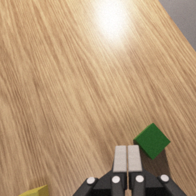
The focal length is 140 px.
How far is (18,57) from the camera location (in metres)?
0.254

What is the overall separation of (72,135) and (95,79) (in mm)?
88

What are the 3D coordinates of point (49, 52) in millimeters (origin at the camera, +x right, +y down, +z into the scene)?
(-75, -74, 250)

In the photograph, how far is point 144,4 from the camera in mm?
258

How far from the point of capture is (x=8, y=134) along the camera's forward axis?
21.7 cm

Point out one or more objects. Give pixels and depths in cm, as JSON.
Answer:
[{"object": "block", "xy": [151, 141], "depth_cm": 15.7}]

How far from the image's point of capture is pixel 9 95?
23.5cm

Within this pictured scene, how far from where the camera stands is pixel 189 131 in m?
0.179

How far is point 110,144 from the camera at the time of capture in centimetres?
19.2

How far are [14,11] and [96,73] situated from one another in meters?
0.191

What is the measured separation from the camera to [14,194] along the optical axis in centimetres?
19.3

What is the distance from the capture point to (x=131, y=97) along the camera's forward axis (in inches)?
8.15

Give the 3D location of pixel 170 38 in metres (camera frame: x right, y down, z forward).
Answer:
(0.127, -0.104, 0.228)
